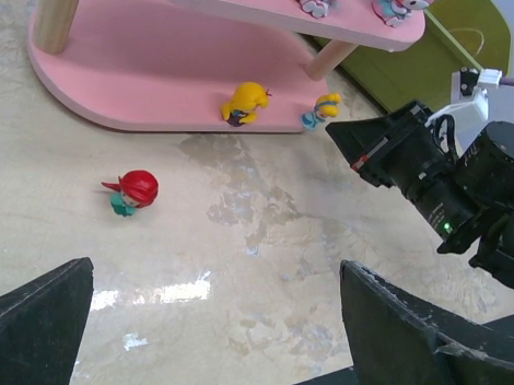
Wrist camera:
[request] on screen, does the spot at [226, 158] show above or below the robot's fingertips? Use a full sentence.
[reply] In the shot, the spot at [226, 158] is above the robot's fingertips.
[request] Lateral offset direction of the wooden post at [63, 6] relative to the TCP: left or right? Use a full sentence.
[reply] Relative to the end effector, the wooden post at [63, 6] falls on the left.
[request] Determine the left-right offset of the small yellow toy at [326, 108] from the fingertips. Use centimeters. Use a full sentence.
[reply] The lateral shift required before the jaws line up with the small yellow toy at [326, 108] is 12.0 cm right.
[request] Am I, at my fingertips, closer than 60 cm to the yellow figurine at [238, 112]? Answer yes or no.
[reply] Yes
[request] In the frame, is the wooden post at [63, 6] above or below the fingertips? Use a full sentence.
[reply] The wooden post at [63, 6] appears above the fingertips in the frame.
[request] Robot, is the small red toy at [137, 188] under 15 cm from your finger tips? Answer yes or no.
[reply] No
